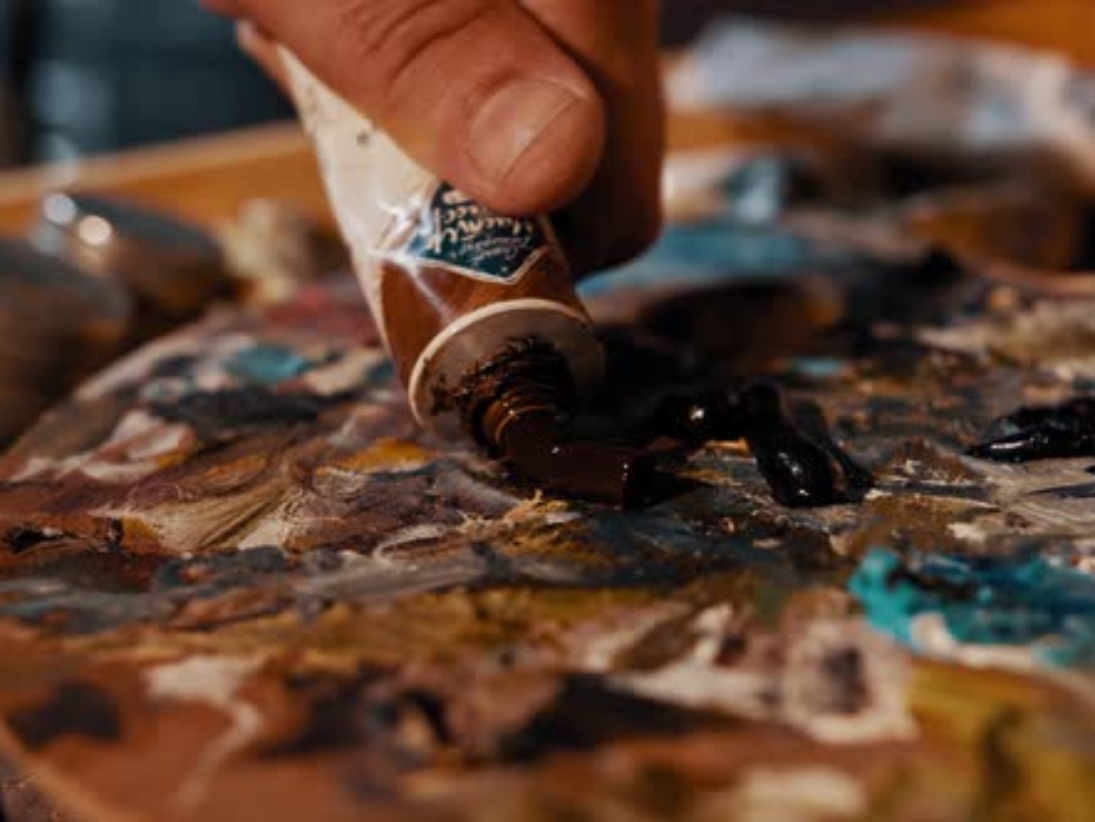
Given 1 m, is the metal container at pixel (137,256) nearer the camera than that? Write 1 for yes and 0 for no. 1
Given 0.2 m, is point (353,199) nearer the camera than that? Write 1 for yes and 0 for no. 0
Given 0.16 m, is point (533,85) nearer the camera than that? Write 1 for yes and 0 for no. 0
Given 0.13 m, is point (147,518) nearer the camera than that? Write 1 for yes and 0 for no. 0
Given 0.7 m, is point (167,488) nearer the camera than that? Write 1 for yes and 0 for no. 1
